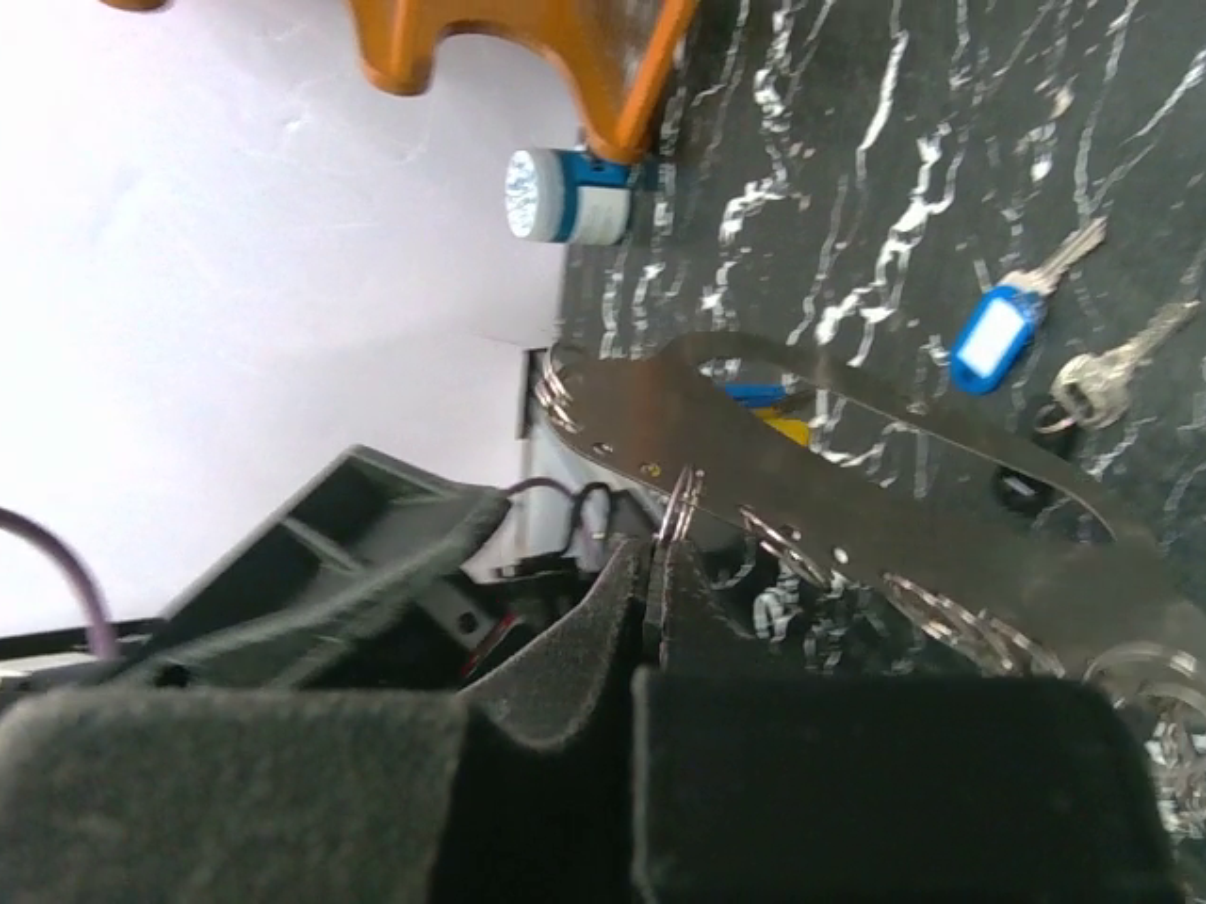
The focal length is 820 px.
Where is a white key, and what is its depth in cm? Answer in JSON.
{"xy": [1091, 381], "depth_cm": 27.8}
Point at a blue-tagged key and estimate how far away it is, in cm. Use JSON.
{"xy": [1009, 311], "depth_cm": 29.6}
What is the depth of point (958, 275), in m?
0.327
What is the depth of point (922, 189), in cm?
33.9
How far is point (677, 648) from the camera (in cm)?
9.1
